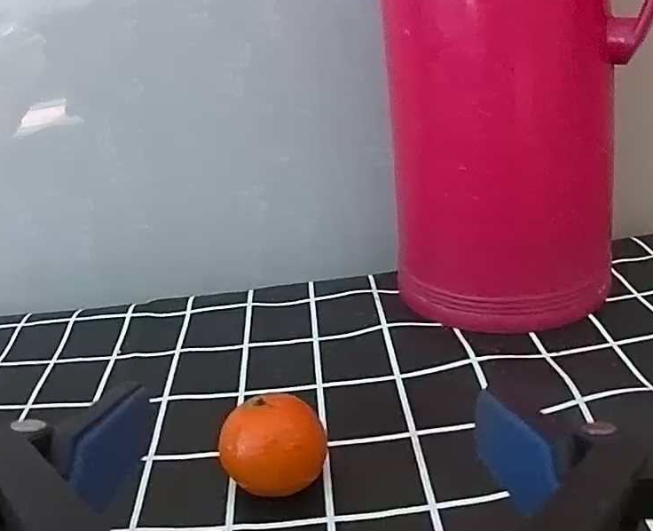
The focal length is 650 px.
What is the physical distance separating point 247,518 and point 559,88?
0.806ft

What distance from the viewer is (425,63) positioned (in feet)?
1.06

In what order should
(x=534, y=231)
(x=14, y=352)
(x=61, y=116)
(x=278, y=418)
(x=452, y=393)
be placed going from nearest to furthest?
(x=278, y=418), (x=452, y=393), (x=534, y=231), (x=14, y=352), (x=61, y=116)

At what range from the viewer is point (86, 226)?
0.44m

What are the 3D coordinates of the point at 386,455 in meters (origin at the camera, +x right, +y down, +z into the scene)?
(0.025, 0.080, 0.268)

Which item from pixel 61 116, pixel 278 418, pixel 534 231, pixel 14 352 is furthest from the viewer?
pixel 61 116

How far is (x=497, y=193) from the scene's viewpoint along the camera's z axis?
0.33m

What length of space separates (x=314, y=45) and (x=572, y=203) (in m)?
0.19

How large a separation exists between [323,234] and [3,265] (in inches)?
9.36

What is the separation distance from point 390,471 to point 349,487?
19 mm

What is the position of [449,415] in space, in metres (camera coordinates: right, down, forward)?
(0.055, 0.067, 0.289)

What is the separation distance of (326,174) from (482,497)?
0.849ft

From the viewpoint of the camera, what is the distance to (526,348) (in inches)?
13.00

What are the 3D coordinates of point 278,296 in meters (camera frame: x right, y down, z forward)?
(-0.030, 0.019, 0.417)

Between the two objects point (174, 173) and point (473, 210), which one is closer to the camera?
point (473, 210)

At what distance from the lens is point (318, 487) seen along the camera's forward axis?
0.835 feet

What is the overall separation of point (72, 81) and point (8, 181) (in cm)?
8.8

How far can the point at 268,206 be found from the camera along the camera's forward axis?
1.461 ft

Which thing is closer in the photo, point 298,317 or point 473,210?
point 473,210

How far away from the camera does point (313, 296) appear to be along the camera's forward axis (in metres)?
0.41

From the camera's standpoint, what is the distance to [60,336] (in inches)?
15.40

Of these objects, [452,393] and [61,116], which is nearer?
[452,393]

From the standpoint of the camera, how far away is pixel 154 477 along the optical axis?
266mm
